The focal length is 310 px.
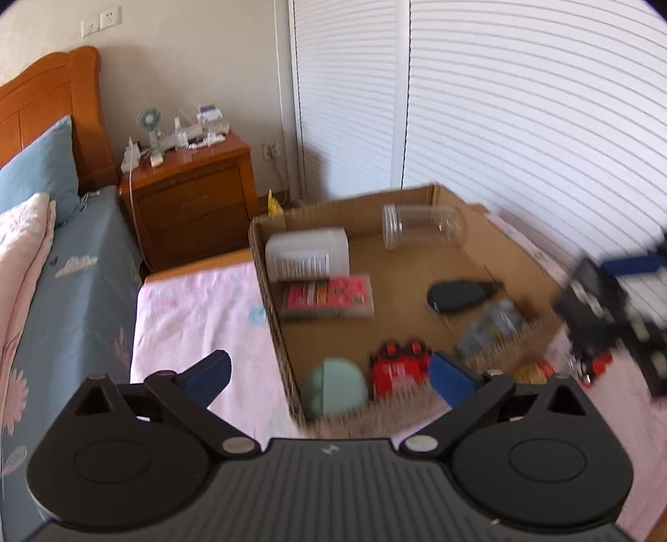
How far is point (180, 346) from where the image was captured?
0.296 metres

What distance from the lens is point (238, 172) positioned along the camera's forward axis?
100.6 cm

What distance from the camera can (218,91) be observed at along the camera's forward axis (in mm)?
1104

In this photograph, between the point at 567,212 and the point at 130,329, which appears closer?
the point at 567,212

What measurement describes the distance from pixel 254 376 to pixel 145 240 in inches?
36.61

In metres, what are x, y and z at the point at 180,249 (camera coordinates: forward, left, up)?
(1.063, 0.563, 0.115)

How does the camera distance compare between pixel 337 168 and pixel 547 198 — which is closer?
pixel 547 198

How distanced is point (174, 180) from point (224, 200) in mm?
204

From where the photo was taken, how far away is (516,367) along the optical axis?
8.98 inches

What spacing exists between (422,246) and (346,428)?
0.883 ft

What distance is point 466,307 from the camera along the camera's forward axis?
0.927ft

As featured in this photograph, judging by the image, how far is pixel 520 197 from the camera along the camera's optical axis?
1.660 feet

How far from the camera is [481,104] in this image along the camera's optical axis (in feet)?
1.608

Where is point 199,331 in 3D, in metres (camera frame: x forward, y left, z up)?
(0.311, 0.142, -0.055)

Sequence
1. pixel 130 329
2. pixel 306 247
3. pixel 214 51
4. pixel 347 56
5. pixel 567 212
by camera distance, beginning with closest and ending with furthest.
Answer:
1. pixel 306 247
2. pixel 567 212
3. pixel 130 329
4. pixel 347 56
5. pixel 214 51

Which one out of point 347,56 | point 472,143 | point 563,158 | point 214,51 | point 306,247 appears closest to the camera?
point 306,247

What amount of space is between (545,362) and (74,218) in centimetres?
115.7

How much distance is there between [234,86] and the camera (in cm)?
113.0

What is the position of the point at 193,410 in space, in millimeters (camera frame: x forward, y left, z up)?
(71, 36, -34)

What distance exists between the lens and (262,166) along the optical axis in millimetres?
1438

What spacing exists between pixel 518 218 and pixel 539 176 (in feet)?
0.341

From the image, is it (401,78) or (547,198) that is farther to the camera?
(401,78)

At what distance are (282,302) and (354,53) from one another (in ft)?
2.844
